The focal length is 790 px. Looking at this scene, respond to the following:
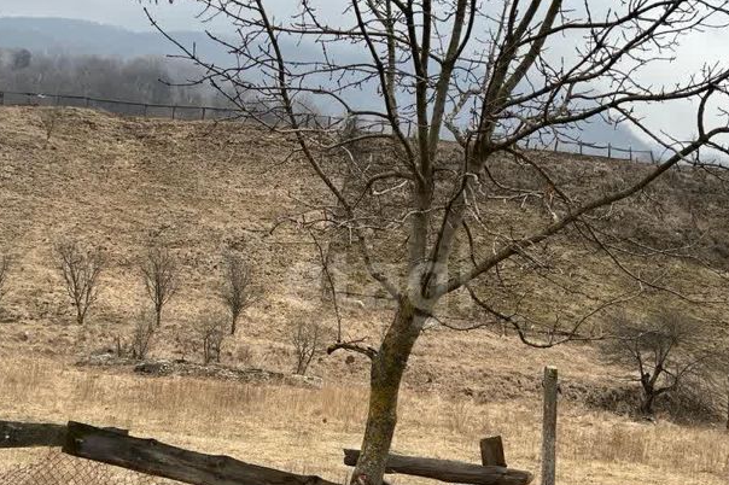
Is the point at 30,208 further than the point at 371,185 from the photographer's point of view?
Yes

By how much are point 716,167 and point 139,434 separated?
10517mm

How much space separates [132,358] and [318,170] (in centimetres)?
1943

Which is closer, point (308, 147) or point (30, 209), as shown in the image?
point (308, 147)

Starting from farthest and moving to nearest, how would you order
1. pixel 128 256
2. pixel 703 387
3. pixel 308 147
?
pixel 128 256, pixel 703 387, pixel 308 147

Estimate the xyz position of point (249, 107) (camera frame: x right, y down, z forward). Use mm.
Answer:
(-769, -895, 5325)

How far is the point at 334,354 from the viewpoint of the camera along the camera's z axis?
29.6m

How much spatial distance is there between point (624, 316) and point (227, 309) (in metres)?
18.5

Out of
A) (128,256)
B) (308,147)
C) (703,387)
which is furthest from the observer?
(128,256)

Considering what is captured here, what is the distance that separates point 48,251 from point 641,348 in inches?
1109

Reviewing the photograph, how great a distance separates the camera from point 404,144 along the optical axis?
15.9 ft

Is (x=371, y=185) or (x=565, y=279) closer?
(x=371, y=185)

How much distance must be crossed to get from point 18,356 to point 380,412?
19.7 metres

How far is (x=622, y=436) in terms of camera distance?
17006mm

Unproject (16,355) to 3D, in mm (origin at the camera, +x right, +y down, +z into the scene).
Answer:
(-9862, 3208, 22308)

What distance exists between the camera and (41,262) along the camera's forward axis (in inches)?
1473

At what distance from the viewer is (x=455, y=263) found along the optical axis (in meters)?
6.15

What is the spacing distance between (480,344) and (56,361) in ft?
59.1

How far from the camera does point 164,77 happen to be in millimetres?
5379

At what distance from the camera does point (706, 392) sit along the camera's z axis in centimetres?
2933

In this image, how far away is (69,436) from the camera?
502cm

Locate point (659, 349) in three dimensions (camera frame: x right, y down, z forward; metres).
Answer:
(10.54, 3.82, 27.67)

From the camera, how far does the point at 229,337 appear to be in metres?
29.3
